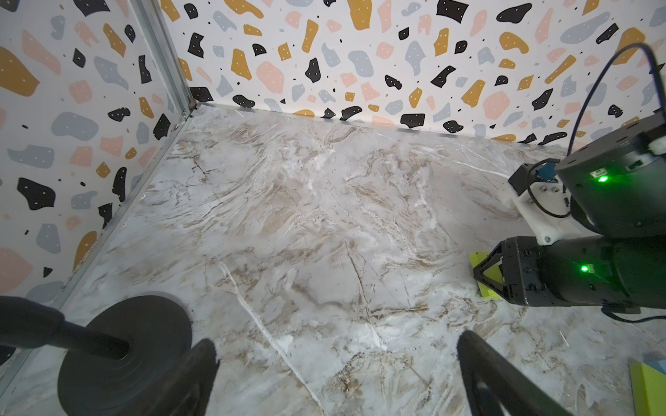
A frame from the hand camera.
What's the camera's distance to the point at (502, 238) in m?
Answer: The depth is 0.378m.
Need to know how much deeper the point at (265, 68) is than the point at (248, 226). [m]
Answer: It's 0.109m deeper.
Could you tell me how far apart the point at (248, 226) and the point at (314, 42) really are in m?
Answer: That's roughly 0.329m.
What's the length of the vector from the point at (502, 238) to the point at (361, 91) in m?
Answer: Roughly 0.361m.
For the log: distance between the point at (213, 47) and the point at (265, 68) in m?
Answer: That's roughly 0.096m.
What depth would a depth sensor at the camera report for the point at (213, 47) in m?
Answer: Depth: 0.430m.
